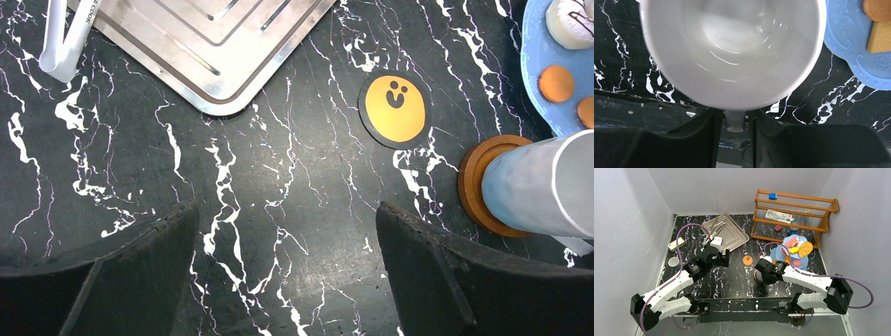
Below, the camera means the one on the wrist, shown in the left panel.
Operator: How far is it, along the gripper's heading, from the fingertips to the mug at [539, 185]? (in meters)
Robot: 0.063 m
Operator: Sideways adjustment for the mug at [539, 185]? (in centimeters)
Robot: 20.2 cm to the right
